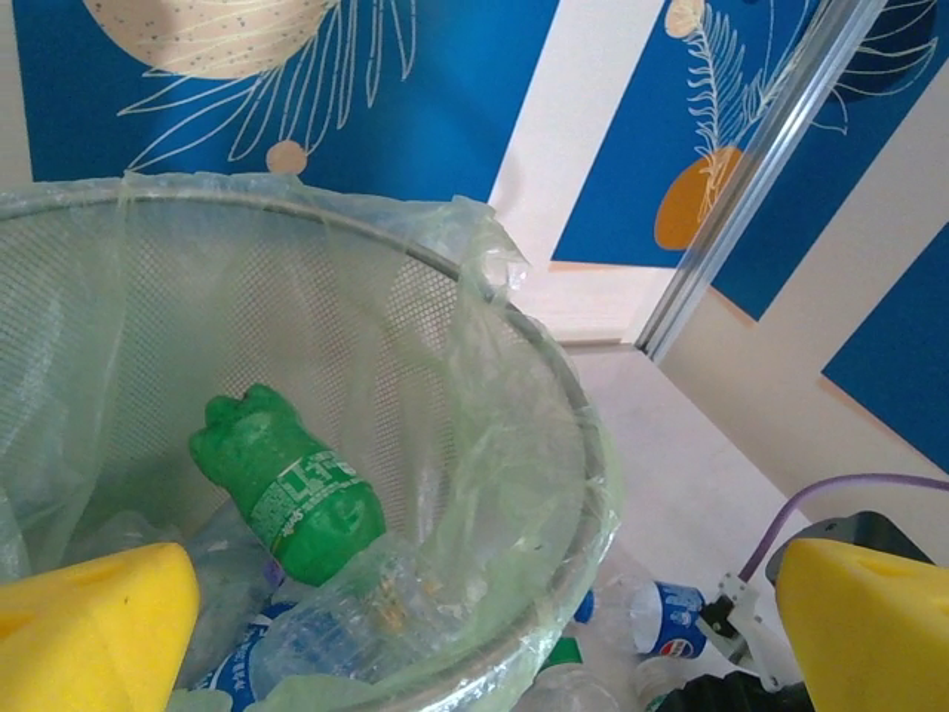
1. Is the green bottle at pixel (298, 496) positioned less than 10 cm from the arm's fingertips?
Nope
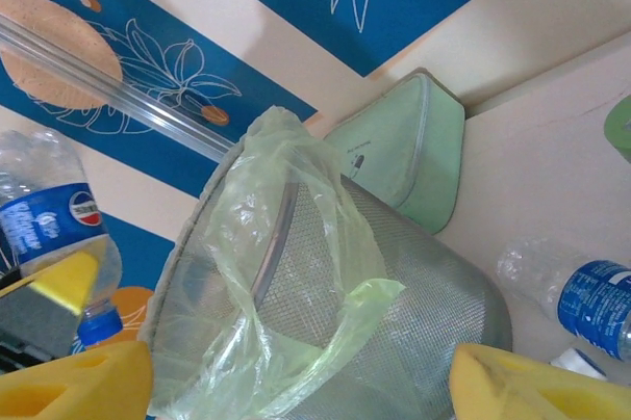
2. Is the blue label at pixel (595, 302) positioned less than 12 cm from the arm's fingertips?
Nope
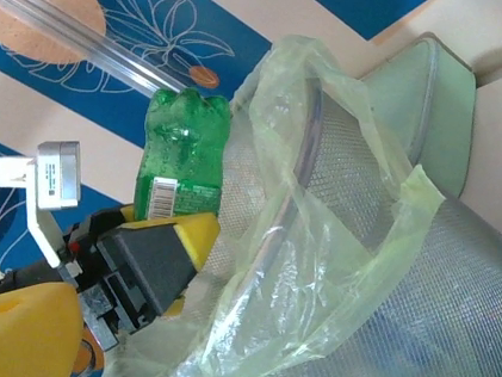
3. Is the green bottle at pixel (179, 181) positioned less than 11 cm from the arm's fingertips?
Nope
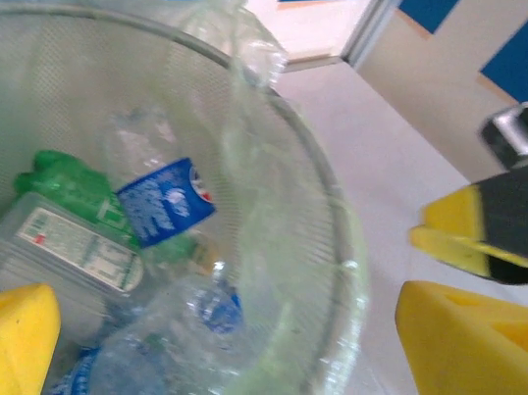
4. Is the bottle at pixel (164, 198) positioned less than 20 cm from the arm's fingertips?
Yep
